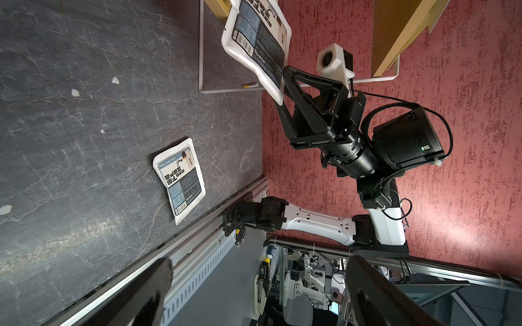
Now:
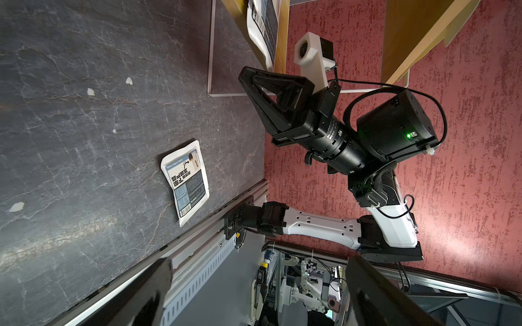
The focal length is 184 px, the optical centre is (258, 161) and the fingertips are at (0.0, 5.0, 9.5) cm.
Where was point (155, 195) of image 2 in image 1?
[148, 195]
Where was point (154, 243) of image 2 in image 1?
[149, 242]
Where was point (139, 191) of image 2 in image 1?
[132, 191]
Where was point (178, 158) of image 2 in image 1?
[170, 156]
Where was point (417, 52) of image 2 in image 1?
[403, 39]
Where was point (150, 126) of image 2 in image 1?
[140, 125]
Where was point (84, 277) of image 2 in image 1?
[78, 277]
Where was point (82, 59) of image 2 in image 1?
[64, 60]
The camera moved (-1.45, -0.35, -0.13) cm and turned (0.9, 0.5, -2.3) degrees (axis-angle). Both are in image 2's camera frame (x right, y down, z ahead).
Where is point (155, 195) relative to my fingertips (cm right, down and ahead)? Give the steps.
Match in image 1: (148, 195)
Lens distortion: small, but non-square pixels can throw off triangulation
Depth ≈ 28.1 cm
Right of the camera ≈ -15.9 cm
Down from the camera ≈ 4.9 cm
From the fingertips = (right, down, depth) − fingertips = (-15.9, 4.9, 28.1) − (0.0, 5.0, 9.5) = (-15.9, -0.1, 18.6) cm
Between the fingers? no
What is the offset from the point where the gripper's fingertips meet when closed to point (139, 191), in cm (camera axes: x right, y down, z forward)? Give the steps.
Match in image 1: (132, 191)
Lens distortion: small
Without the rotation = (132, 191) rotated by (-0.9, -0.5, 2.3) degrees = (128, 189)
Parallax in x = 128 − 139 = -11 px
Pixels from centre = 128 − 258 = -130 px
Depth = (focal length × move right − pixels from centre × move ahead) / parallax = (184 × (-1.45) − (-130) × (-0.13)) / (-11) = (-266.8 − 16.9) / (-11) = -283.7 / (-11) = 25.8 cm
Right of the camera ≈ -16.8 cm
Down from the camera ≈ 4.0 cm
From the fingertips = (right, down, depth) − fingertips = (-16.8, 4.0, 25.8) − (0.0, 5.0, 9.5) = (-16.8, -1.0, 16.3) cm
Between the fingers? no
